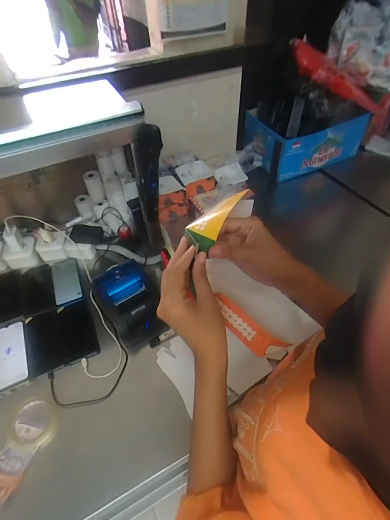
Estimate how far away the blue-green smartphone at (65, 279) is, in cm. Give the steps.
Opposite edges: (61, 261), (70, 303)
Actual size across the view ≈ 12.0 cm
Apparent size = √((70 - 61)² + (303 - 261)²) = 43 px
Focal length ≈ 290 px
Distance from the camera = focal length × actual size / apparent size = 290 × 12.0 / 43 = 80.9 cm
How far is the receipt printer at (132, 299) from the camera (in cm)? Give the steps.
Opposite edges: (110, 267), (156, 336)
Actual size across the view ≈ 20.4 cm
Apparent size = √((156 - 110)² + (336 - 267)²) = 83 px
Distance from the camera = focal length × actual size / apparent size = 290 × 20.4 / 83 = 71.3 cm
